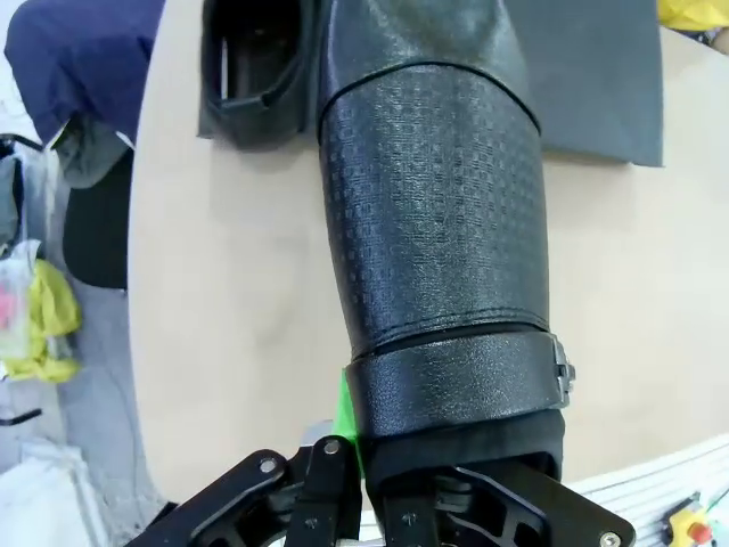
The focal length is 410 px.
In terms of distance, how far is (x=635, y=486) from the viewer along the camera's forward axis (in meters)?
0.545

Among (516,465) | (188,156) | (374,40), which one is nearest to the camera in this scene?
(516,465)

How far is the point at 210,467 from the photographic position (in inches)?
14.57

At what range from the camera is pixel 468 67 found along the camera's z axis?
0.114 meters

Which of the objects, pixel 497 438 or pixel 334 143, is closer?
pixel 497 438

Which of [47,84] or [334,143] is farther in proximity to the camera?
[47,84]

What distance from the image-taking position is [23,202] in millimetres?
1083

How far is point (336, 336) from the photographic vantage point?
378 mm

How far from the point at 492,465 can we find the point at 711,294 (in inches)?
20.49

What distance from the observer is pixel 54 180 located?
3.907ft

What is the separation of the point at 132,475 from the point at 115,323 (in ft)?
1.896

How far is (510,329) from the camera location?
0.351 ft

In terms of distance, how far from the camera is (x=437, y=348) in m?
0.102

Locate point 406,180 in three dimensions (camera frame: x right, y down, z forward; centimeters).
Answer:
(1.1, -2.7, 11.2)

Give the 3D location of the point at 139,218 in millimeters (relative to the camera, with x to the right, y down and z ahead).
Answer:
(-226, -61, 367)

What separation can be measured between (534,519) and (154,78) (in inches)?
18.72

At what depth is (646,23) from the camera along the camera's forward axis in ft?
0.979

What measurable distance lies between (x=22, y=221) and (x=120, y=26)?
965 millimetres

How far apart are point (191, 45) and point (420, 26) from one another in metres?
0.369

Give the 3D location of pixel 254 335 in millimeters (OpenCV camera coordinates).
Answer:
(-104, 52, 374)

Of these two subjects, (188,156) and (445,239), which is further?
(188,156)

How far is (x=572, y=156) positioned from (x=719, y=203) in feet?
0.853

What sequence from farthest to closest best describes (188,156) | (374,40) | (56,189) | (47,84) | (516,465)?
1. (56,189)
2. (47,84)
3. (188,156)
4. (374,40)
5. (516,465)
